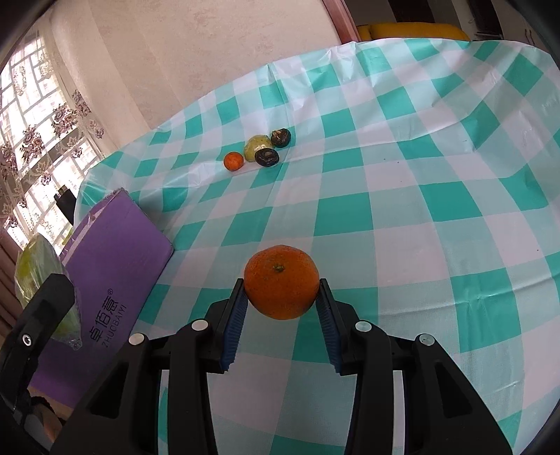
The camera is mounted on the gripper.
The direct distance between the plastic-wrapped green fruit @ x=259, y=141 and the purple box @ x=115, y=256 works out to 31.4 centimetres.
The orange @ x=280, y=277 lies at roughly 10.4 centimetres from the camera.
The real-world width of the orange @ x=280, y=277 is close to 3.9 centimetres.
